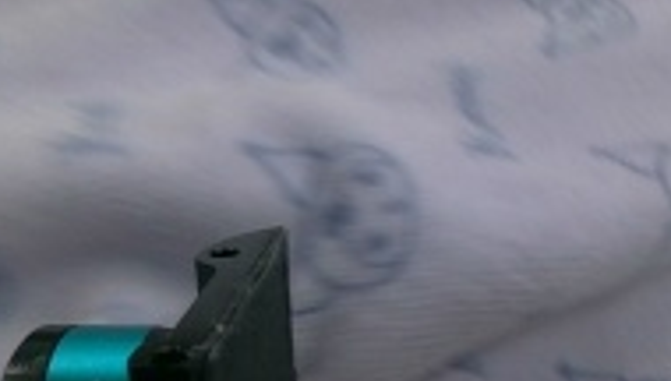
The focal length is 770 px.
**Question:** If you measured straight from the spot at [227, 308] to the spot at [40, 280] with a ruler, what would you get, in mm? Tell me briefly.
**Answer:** The 3D distance between the spot at [227, 308] and the spot at [40, 280] comes to 78 millimetres.

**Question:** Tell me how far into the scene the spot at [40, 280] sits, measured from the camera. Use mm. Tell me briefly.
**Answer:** The camera is separated from the spot at [40, 280] by 145 millimetres.

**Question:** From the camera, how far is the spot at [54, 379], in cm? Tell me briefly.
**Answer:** The distance from the camera to the spot at [54, 379] is 7.9 centimetres.

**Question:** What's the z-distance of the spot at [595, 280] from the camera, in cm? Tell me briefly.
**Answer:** The distance between the lens and the spot at [595, 280] is 14.9 centimetres.

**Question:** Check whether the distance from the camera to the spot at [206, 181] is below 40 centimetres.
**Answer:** Yes.

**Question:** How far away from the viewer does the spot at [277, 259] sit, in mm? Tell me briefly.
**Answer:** From where the picture was taken, the spot at [277, 259] is about 93 millimetres away.

